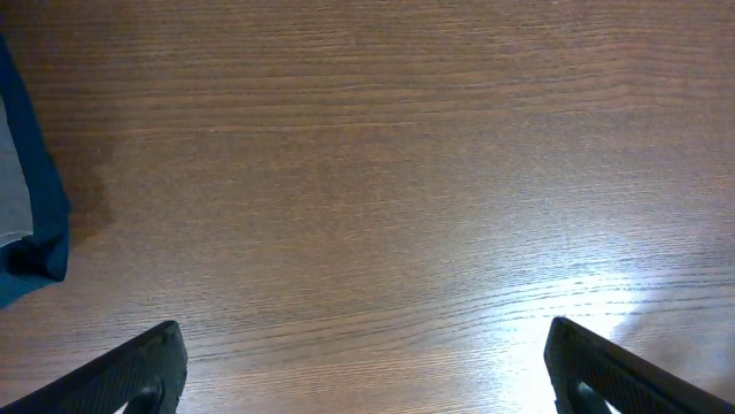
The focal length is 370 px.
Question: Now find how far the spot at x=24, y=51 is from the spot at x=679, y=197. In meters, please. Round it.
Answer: 0.46 m

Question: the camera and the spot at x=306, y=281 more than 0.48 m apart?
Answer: no

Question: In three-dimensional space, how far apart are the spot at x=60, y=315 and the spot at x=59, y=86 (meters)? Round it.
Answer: 0.16 m

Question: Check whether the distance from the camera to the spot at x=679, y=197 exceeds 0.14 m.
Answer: yes

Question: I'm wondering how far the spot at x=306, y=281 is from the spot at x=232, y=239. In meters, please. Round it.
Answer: 0.06 m

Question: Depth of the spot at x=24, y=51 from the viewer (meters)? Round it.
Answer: 0.23 m

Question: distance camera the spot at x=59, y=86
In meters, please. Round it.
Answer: 0.23 m

